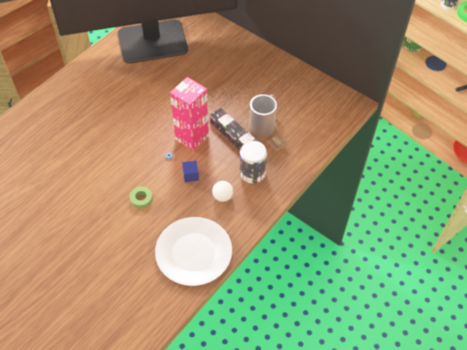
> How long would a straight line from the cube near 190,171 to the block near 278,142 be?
Around 0.9 ft.
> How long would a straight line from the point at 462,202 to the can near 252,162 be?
Around 3.5 ft.
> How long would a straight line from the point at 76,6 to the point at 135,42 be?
Around 0.8 ft.
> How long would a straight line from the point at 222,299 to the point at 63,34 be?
Around 4.0 ft.
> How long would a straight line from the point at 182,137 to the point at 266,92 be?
Around 1.1 ft.
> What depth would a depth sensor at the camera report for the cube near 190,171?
Around 5.9 ft.
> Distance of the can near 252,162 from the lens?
Around 5.7 ft.
